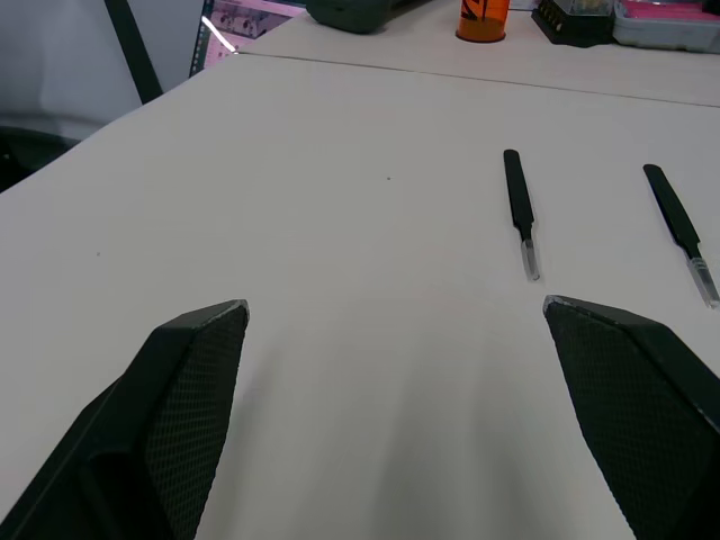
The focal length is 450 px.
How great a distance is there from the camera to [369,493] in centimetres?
11.9

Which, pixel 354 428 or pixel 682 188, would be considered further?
pixel 682 188

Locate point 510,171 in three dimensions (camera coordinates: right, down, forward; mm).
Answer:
(81, -54, 240)

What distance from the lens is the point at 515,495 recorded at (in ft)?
0.376

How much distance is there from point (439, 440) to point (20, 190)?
256mm

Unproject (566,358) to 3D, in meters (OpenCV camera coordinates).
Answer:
(0.044, 0.019, 0.094)

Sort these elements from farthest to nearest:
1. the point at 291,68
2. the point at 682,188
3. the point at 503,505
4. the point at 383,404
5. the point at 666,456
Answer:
the point at 291,68
the point at 682,188
the point at 383,404
the point at 503,505
the point at 666,456

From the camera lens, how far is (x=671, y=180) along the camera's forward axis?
0.768 ft

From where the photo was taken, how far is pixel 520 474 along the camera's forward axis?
0.118 m

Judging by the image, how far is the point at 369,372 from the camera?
0.483 feet

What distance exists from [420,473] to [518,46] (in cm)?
41.7

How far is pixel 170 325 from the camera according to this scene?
0.078 m

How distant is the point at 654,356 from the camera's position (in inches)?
2.63

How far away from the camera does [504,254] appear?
0.192 meters

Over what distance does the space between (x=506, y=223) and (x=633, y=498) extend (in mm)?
152

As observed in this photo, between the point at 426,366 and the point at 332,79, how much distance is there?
28.9cm

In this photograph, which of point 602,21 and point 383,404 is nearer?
point 383,404

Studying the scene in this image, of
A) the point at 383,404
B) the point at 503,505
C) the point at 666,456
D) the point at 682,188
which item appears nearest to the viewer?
the point at 666,456

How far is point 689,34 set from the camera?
0.380 m

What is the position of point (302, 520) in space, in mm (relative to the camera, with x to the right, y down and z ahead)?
(-15, 64, 112)

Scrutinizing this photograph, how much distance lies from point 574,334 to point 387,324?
0.263 feet

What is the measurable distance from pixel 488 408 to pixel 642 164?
0.632 ft

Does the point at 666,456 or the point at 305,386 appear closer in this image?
the point at 666,456
